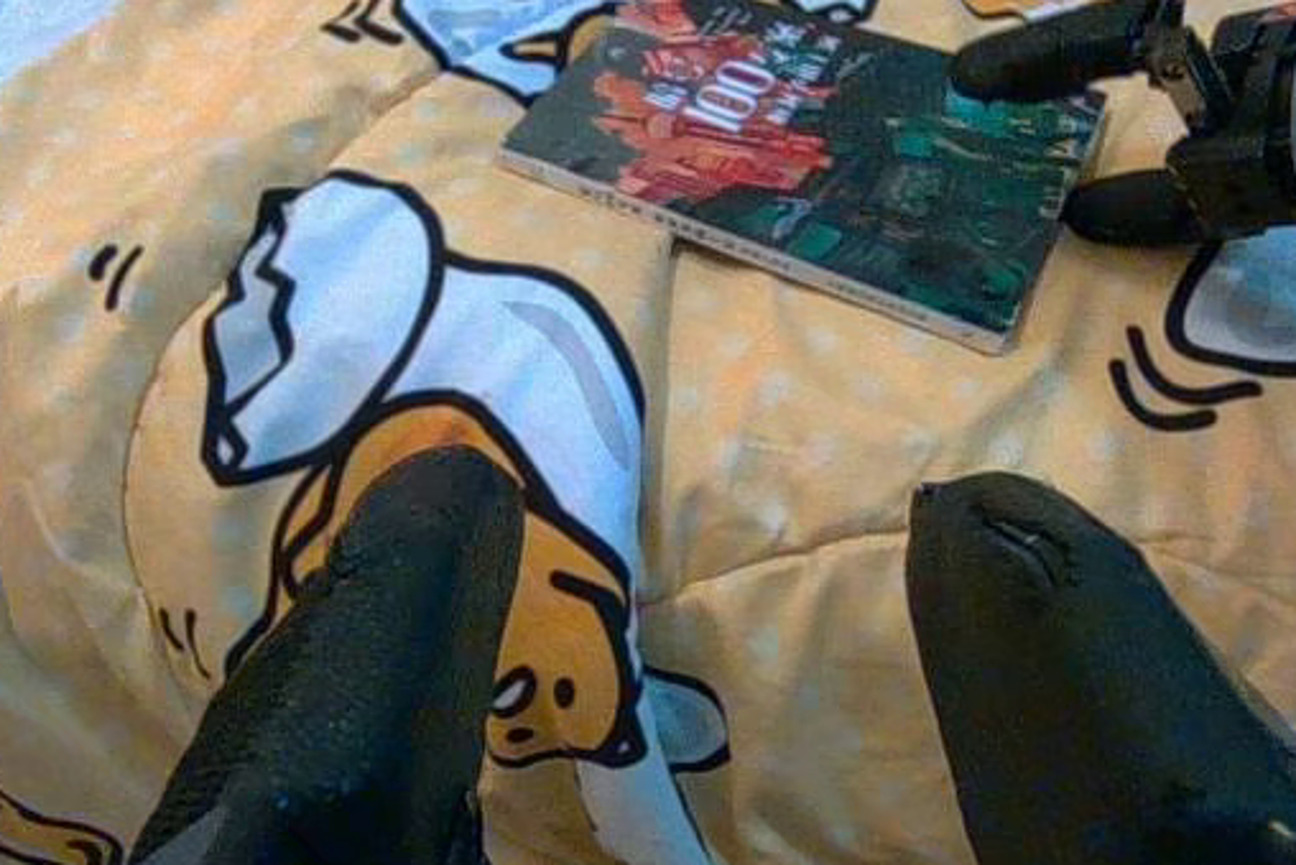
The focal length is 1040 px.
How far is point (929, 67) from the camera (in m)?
0.443
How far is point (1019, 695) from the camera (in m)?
0.079
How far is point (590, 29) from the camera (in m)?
0.465
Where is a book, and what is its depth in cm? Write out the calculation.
Position in the image: (804, 144)
Opposite edges: (584, 51), (1054, 228)
Span in pixels = √((1054 − 584)² + (228 − 51)²) = 502 px
Actual span ≈ 20.7 cm
Depth = focal length × actual span / span in pixels = 1040 × 20.7 / 502 = 42.9 cm
